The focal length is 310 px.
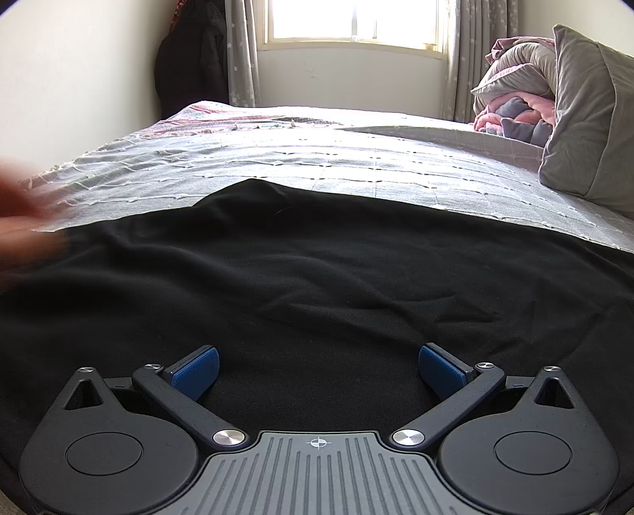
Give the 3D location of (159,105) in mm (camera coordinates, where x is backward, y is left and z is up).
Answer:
(-1788, 1119, 1098)

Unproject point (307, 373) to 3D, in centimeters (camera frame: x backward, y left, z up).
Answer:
(-13.7, 0.4, -5.4)

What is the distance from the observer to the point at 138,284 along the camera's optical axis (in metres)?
0.18

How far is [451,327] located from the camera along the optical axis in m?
0.16

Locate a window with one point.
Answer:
[352,14]

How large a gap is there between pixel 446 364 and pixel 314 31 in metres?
2.60

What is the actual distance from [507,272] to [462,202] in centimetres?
14.3

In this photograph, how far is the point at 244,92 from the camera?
6.222ft

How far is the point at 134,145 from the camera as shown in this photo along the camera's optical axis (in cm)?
69.1

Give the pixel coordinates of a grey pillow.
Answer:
(595, 126)

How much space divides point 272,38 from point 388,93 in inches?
39.94

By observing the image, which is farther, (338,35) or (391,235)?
(338,35)

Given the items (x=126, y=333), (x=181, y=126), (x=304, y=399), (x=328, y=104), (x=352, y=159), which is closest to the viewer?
(x=304, y=399)

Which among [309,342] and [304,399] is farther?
[309,342]

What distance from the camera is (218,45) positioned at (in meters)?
1.65

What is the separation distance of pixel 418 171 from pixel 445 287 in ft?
0.92

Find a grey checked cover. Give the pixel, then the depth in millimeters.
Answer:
(319, 163), 439 millimeters

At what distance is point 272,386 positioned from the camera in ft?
0.43

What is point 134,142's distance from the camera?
0.72 meters

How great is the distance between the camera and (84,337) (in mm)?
143
